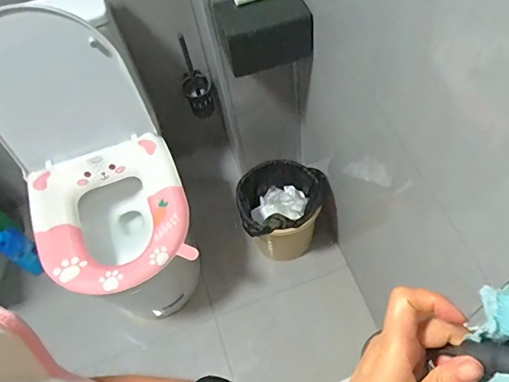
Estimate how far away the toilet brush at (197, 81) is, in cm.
139.6
